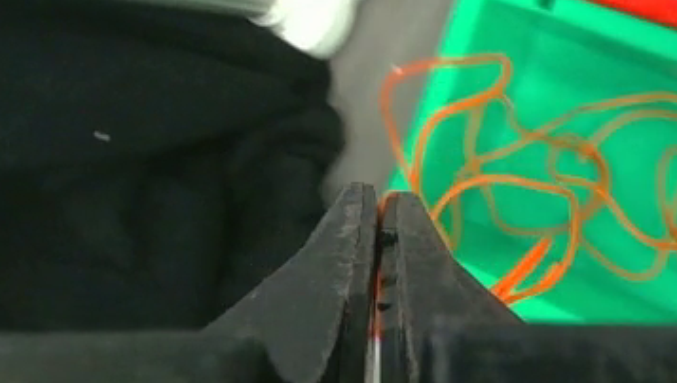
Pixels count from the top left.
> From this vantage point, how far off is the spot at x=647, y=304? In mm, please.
355 mm.
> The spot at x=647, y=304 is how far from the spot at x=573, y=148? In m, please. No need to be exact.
0.08 m.
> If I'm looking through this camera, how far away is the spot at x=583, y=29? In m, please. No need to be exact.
0.30 m.
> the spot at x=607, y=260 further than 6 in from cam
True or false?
True.
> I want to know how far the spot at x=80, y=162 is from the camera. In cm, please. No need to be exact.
33 cm.
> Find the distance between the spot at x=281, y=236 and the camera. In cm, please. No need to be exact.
40 cm.
